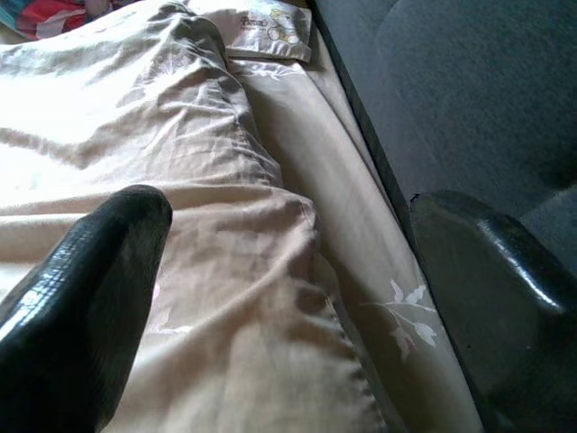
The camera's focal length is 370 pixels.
depth from camera for the spot at pixel x=368, y=108
a. 11.0 cm
b. 94.2 cm
c. 46.1 cm
d. 22.5 cm
Answer: c
Say the depth of the spot at pixel x=510, y=395.
a. 2.3 cm
b. 6.6 cm
c. 3.9 cm
Answer: b
Which has the larger distance to the camera, the spot at pixel x=359, y=131 or the pillow fabric near x=180, y=180?
a. the spot at pixel x=359, y=131
b. the pillow fabric near x=180, y=180
Answer: a
The spot at pixel x=341, y=23 vs the spot at pixel x=277, y=285, which is nearer the lens?
a. the spot at pixel x=341, y=23
b. the spot at pixel x=277, y=285
Answer: b
The spot at pixel x=321, y=310 or the spot at pixel x=122, y=367: which one is nearer the camera?
a. the spot at pixel x=122, y=367
b. the spot at pixel x=321, y=310
Answer: a
Tell me the distance between the spot at pixel x=510, y=395 and the pillow fabric near x=180, y=180.
a. 24.1 cm
b. 49.6 cm
c. 34.6 cm
d. 71.1 cm
Answer: a
How far is the spot at pixel x=368, y=108 from the spot at pixel x=122, y=367?
a. 20.3 cm
b. 97.1 cm
c. 44.4 cm
d. 9.3 cm
Answer: c
